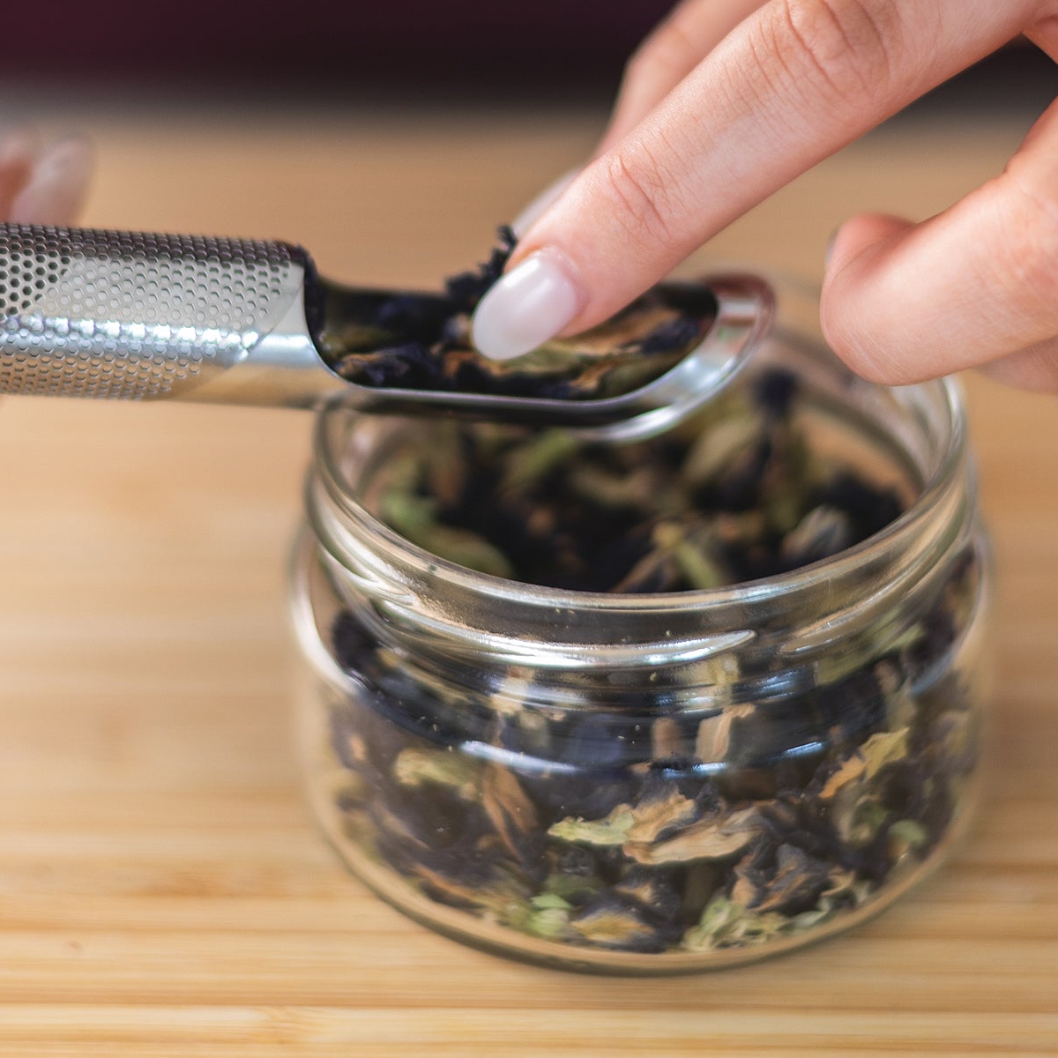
Pick the farther one: the point at (47,627) or the glass jar @ (655,705). Return JSON.
Answer: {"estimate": "point at (47,627)"}
How far do you reckon the point at (1035,450) is from the glass jar @ (655,705), in cm? Return JSON.
Answer: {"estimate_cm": 12.8}
Which sits in front relative to the camera, the point at (1035,450) or the point at (765,871)? Return JSON.
Answer: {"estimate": "point at (765,871)"}
Work out how far the point at (95,555) is from the camera's viewpoint. Answer in cm. Return JSON.
Answer: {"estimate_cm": 37.5}
